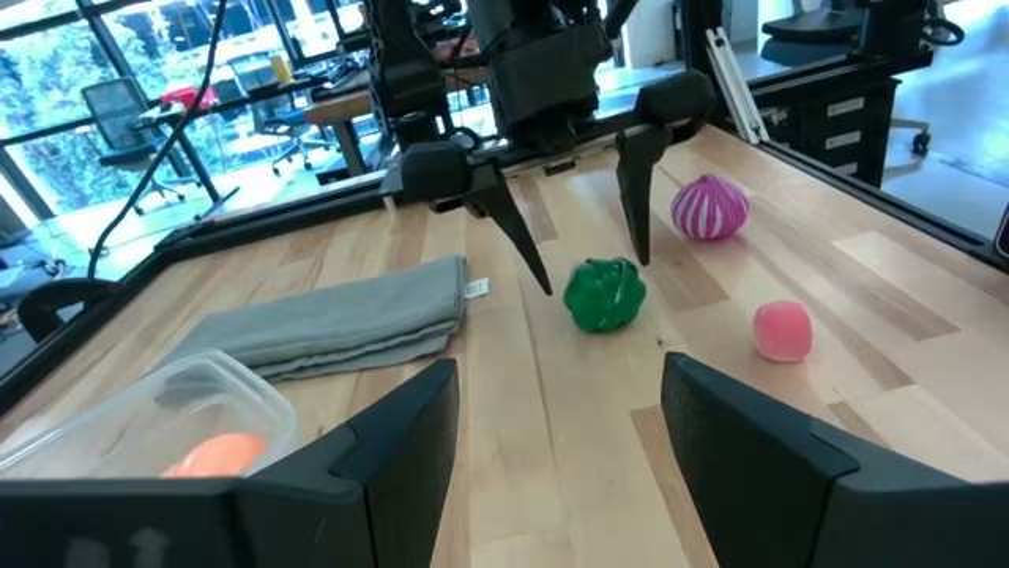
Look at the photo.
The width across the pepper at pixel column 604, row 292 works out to 4.8 centimeters.
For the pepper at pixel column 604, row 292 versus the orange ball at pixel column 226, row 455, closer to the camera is the orange ball.
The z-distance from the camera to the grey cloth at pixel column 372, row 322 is 39.4 centimeters.
